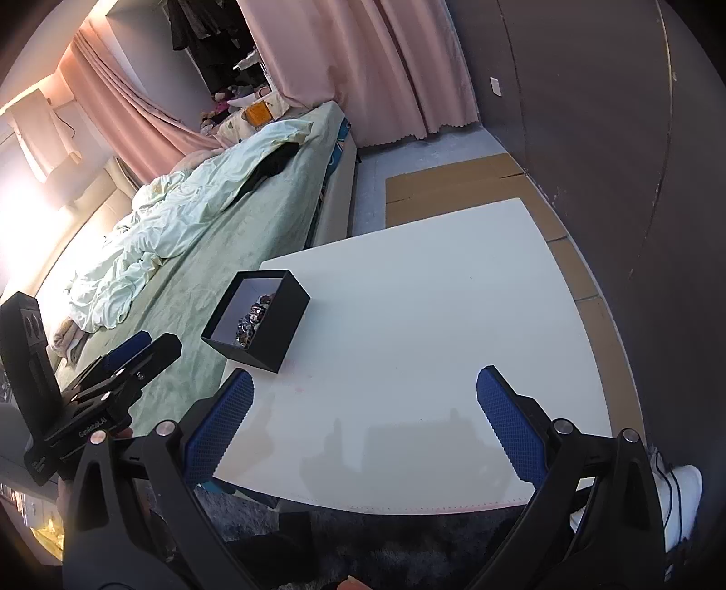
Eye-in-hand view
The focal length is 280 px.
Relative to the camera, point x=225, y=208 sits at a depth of 30.5 inches.
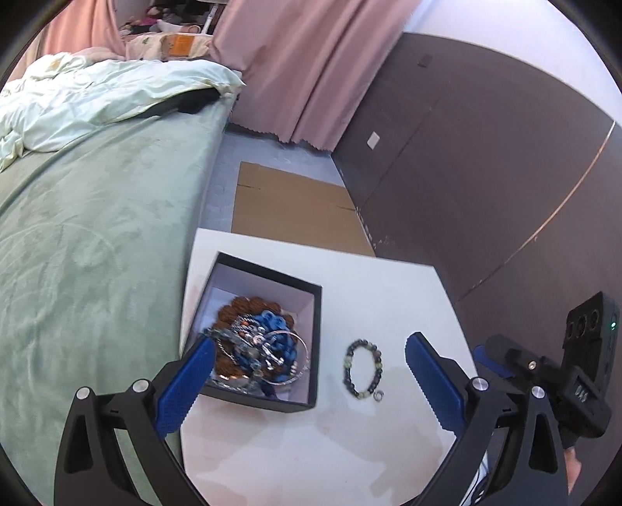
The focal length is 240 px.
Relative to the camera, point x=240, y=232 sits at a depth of 36.4 inches.
